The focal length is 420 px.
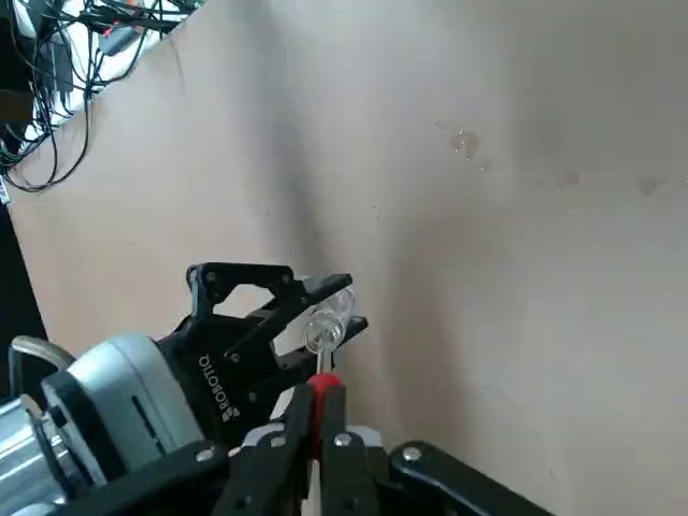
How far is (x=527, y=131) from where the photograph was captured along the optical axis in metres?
0.373

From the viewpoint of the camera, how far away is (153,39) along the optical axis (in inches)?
24.38

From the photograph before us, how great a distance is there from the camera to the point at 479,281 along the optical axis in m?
0.427

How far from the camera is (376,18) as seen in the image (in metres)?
0.429

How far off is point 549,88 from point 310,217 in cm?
29.8

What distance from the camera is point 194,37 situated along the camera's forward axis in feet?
1.901

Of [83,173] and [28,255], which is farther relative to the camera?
[28,255]

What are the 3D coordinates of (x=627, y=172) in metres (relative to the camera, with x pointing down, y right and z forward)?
(-0.072, 0.231, 0.339)

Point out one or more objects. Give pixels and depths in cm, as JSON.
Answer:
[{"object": "red rubber bulb", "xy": [324, 383], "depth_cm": 14.9}]

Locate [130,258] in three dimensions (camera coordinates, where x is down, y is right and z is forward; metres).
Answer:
(-0.002, -0.412, 0.794)

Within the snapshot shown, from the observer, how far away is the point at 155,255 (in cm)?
74.5

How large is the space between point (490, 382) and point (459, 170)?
0.741 feet

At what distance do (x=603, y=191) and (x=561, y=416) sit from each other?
22.1 centimetres

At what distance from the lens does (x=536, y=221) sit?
0.385 metres

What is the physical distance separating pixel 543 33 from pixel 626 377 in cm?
31.1

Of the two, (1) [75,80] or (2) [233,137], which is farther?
(1) [75,80]

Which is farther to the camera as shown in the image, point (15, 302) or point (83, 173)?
point (15, 302)

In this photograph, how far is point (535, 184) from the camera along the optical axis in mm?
378
